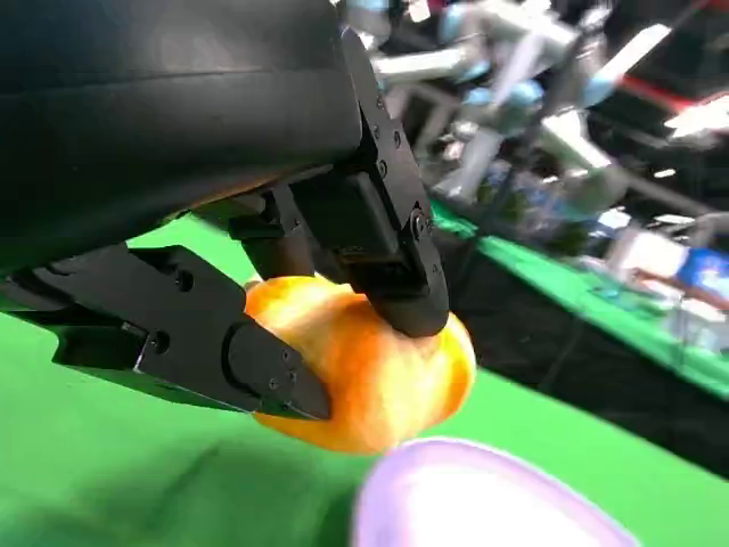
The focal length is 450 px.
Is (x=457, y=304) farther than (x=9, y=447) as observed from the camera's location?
Yes

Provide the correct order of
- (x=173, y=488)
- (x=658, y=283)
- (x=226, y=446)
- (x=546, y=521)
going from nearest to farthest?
1. (x=173, y=488)
2. (x=226, y=446)
3. (x=546, y=521)
4. (x=658, y=283)

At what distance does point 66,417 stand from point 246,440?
8.4cm

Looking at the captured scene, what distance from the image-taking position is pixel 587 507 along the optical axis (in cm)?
27.0

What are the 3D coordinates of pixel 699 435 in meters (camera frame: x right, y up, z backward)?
(0.583, -0.286, -0.785)

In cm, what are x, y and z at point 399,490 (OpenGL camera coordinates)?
(1.5, -11.5, -23.7)

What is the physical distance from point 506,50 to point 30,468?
6.029 ft

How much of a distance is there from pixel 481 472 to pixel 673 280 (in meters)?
0.873

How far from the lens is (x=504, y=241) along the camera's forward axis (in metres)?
1.015

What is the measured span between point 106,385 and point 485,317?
68.7 cm

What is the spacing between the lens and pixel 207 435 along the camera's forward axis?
0.228 m

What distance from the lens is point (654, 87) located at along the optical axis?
500.3cm

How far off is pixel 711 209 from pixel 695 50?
1.729 m

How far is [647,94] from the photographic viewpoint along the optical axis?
16.555ft

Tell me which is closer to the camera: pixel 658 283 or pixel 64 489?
pixel 64 489

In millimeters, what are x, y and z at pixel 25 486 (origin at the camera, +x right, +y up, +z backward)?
(-129, -79, -166)

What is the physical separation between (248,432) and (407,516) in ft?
0.308

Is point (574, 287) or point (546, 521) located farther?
point (574, 287)

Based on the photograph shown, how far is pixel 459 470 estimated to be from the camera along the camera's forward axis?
0.274 meters

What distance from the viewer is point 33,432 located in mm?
188

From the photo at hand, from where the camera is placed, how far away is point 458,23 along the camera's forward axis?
1599 millimetres

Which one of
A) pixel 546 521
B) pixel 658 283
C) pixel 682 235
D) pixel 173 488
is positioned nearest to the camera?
pixel 173 488

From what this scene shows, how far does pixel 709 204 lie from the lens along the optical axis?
503.3cm
